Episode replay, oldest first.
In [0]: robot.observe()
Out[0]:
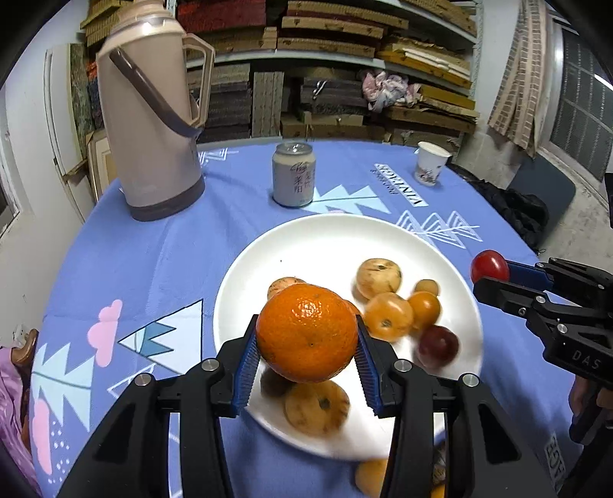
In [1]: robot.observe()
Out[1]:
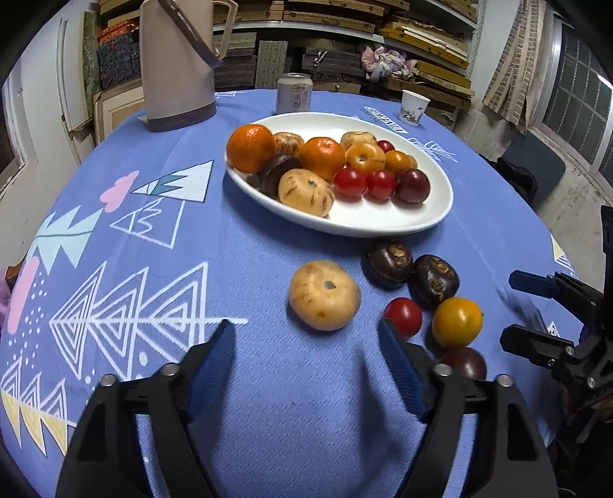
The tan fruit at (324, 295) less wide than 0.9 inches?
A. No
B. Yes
A
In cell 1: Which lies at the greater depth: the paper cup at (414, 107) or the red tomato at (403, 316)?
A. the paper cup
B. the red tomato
A
